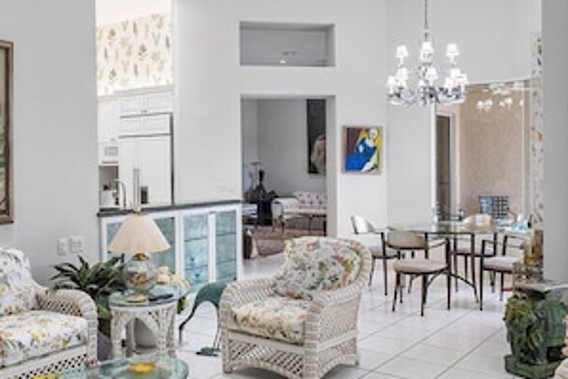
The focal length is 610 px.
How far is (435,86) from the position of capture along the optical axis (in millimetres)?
6572

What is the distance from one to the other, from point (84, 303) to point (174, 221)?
206cm

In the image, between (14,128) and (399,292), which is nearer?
(14,128)

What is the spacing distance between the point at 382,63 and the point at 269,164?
5361 millimetres

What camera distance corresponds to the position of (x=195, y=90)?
25.2 ft

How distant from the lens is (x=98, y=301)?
4.30 metres

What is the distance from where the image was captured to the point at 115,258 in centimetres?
474

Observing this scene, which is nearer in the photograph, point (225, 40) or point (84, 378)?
point (84, 378)

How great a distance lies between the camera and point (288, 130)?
12989mm

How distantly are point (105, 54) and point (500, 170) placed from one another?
6598mm

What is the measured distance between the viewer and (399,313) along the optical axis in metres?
6.02

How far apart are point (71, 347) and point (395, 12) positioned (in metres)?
6.21

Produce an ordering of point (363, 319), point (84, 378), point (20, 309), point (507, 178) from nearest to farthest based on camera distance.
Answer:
point (84, 378)
point (20, 309)
point (363, 319)
point (507, 178)

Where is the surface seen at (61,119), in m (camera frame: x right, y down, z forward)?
(-1.73, -0.55, 4.64)

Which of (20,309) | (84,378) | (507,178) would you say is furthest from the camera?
(507,178)

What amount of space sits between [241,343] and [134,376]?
1.32 metres

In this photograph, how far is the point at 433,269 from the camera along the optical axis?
19.6ft

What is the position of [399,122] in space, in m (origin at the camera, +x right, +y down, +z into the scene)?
(1.52, -0.89, 8.17)

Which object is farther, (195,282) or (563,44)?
(195,282)

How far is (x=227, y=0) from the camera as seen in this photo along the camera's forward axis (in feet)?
25.5

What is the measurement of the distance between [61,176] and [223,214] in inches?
88.0

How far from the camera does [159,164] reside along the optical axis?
7872 mm

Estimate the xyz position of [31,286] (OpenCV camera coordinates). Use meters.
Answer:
(-1.72, 0.66, 4.08)
